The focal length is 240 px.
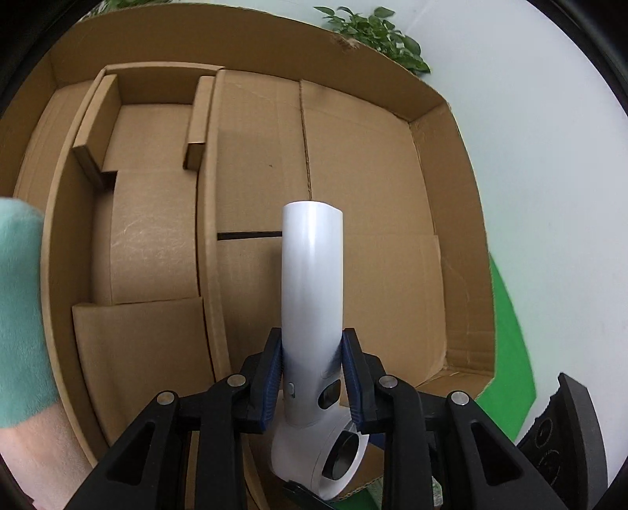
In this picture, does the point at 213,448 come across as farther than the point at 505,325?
No

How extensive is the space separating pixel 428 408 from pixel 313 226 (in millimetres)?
85

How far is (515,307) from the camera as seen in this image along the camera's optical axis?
48.8 centimetres

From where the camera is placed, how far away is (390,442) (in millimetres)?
52

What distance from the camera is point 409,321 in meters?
0.233

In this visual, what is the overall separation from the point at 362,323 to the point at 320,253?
119mm

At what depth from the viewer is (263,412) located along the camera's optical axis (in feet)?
0.210

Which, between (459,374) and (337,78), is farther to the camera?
(459,374)

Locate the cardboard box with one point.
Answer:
(393,204)

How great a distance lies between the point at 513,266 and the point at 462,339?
45.4cm

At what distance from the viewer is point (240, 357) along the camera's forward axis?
14.6 centimetres

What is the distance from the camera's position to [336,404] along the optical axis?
103 mm

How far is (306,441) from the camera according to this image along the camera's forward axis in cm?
8.8

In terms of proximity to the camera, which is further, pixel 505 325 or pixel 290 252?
pixel 505 325

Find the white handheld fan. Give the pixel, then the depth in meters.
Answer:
[312, 298], 0.098 meters

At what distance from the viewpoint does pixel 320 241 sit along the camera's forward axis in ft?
0.340

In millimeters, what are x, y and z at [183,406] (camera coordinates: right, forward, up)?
(-43, 62, -44)

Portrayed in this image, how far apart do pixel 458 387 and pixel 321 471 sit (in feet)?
0.695

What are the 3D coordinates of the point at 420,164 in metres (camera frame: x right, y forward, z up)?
(0.138, 0.271, 0.140)
